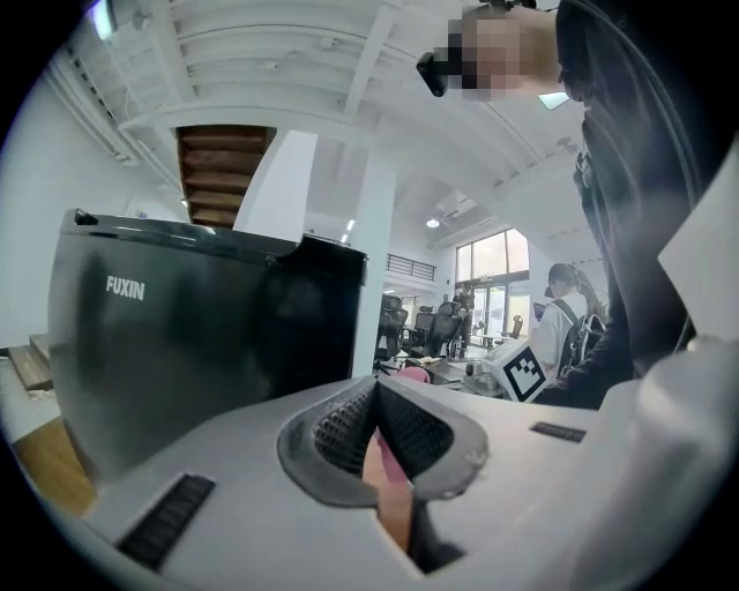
Query: Please tell me the depth of point column 259, row 176 as seen from the camera.
Result: 1.08 meters.
Query: Estimate depth: point column 370, row 356.
Result: 1.05 meters.
Query: From the camera, how far is point column 280, row 195?
Result: 1.60 meters.
Query: How much distance lies between point column 259, row 176 and point column 280, row 195, point to point?
Result: 0.54 meters.
Query: Is point column 476, row 221 in excess of 10 meters from the lens?
Result: No.
Query: Can you tell if point column 285, row 164 is more than 1 meter away from the camera?
Result: Yes.
Query: Depth check: which is nearer the camera, point column 461, row 371 or point column 510, row 234?
Result: Point column 461, row 371.
Query: How far apart, point to point, are point column 370, row 356 and point column 285, row 164?
Result: 1.95 meters.
